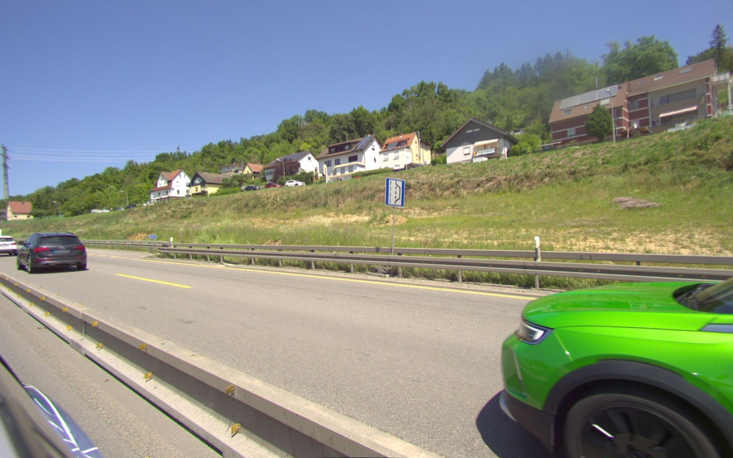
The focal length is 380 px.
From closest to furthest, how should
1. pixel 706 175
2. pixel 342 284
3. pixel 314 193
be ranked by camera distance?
pixel 342 284
pixel 706 175
pixel 314 193

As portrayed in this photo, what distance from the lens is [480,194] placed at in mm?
41805

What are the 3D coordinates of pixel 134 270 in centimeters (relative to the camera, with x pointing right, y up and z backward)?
(-977, -179, -1649)

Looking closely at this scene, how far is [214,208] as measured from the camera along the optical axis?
72.3m

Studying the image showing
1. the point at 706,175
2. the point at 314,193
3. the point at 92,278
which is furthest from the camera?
the point at 314,193

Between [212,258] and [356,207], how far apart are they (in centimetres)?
3168

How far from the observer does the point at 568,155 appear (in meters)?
39.1

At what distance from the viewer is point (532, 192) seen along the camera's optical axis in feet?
119

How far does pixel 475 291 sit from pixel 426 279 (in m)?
2.04

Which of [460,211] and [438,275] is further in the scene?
[460,211]

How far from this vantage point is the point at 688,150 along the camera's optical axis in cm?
2847

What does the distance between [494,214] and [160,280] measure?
77.1 feet

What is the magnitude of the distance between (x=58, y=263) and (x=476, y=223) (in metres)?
22.2

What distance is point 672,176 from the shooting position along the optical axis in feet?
84.6

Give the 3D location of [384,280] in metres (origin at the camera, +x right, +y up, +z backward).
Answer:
(0.68, -1.50, -11.14)

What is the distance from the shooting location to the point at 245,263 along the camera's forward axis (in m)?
17.3

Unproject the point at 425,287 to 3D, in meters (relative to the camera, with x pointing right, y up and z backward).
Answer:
(1.69, -1.51, -9.89)

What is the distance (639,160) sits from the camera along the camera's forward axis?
105 ft

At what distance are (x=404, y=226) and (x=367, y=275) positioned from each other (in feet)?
52.0

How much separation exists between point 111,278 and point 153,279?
176cm

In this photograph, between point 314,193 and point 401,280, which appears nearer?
point 401,280

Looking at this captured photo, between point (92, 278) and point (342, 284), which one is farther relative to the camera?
point (92, 278)

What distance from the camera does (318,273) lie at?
13175 millimetres
